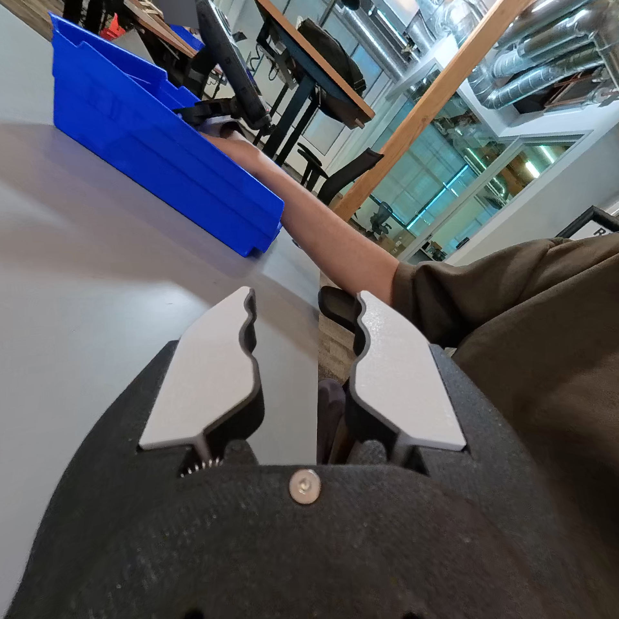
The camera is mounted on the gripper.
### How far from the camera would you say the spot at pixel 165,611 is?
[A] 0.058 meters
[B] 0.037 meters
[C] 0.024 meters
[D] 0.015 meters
B

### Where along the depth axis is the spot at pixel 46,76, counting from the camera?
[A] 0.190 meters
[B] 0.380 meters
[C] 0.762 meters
B

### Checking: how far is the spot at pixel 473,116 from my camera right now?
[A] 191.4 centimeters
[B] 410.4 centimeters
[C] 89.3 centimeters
B

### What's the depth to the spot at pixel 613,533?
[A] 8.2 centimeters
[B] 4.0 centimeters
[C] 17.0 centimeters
C

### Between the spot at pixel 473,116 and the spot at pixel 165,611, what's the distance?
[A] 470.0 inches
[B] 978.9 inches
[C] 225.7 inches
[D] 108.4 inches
C

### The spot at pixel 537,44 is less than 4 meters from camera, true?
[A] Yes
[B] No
A

